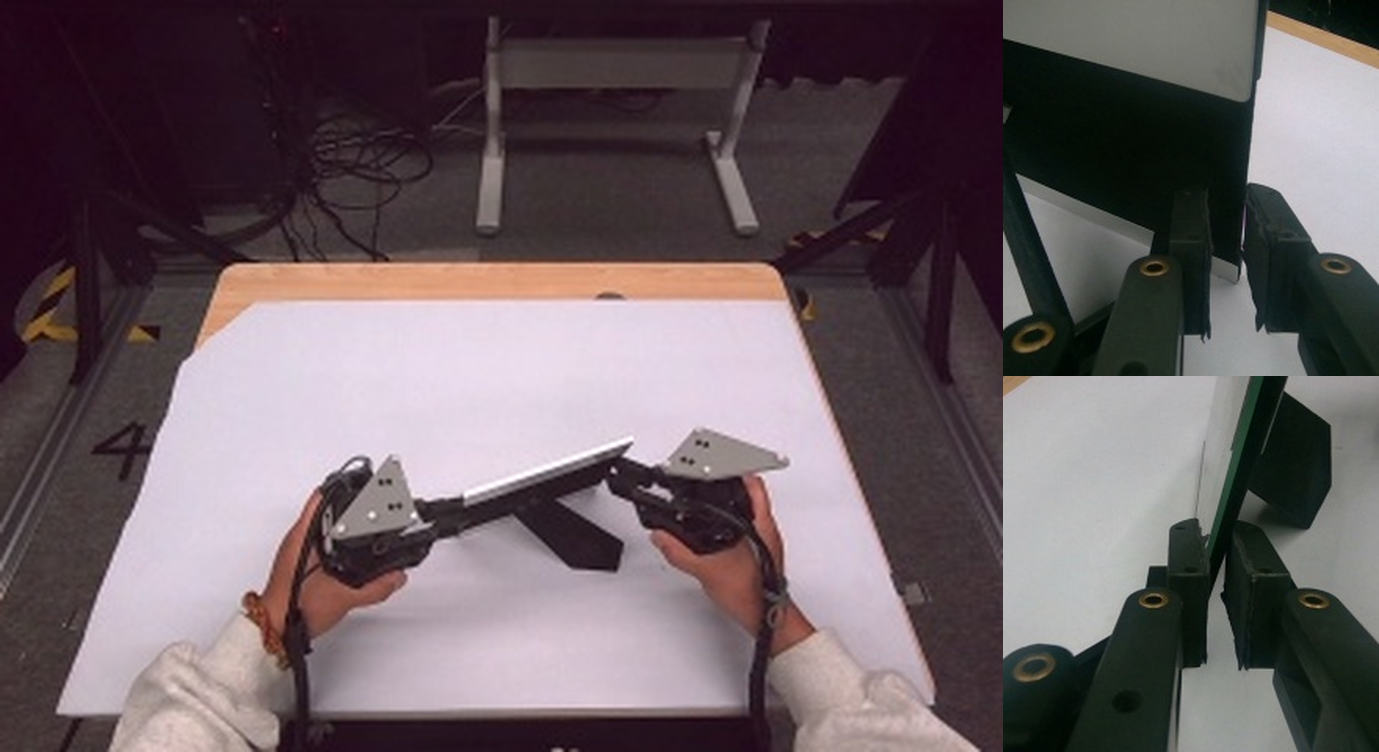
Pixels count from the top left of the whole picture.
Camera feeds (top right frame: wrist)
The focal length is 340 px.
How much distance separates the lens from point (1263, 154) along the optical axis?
24.5 cm

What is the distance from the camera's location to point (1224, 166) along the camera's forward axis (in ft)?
0.300

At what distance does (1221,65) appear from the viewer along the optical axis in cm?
6.9

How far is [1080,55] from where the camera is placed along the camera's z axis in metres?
0.082

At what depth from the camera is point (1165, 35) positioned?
68 millimetres

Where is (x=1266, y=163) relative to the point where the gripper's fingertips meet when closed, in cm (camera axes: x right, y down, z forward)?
(4.3, -2.6, 12.7)

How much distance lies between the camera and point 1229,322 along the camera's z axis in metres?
0.162

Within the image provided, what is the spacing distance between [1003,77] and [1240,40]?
8.2 cm

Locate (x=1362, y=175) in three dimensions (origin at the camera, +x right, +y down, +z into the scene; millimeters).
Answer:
(119, -8, 233)

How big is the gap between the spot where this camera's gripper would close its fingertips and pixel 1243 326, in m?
0.076

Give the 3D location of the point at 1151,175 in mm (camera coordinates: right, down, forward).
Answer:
(-14, -4, 118)

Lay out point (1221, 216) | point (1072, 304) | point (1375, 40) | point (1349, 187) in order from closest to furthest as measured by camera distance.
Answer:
point (1221, 216), point (1072, 304), point (1349, 187), point (1375, 40)

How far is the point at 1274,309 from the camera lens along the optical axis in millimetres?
79

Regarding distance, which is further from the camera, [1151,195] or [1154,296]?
[1151,195]

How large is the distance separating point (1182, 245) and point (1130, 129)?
4.0 centimetres

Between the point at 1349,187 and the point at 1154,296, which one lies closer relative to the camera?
the point at 1154,296

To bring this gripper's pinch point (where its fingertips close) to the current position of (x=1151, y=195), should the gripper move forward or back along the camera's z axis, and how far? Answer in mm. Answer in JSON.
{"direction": "forward", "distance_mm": 22}

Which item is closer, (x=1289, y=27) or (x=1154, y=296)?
(x=1154, y=296)

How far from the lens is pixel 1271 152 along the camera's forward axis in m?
0.247

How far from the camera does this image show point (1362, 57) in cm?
38.9

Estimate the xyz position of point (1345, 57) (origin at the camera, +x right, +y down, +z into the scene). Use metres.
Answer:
(0.164, -0.139, 0.357)

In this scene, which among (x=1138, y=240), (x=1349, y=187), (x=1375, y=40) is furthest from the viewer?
(x=1375, y=40)

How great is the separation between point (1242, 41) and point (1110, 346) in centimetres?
5.7

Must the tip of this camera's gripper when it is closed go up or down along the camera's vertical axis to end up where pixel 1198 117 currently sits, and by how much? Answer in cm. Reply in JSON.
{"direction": "up", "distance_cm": 2.6}

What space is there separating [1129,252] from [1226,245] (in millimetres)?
70

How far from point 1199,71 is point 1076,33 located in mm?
30

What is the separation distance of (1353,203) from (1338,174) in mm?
26
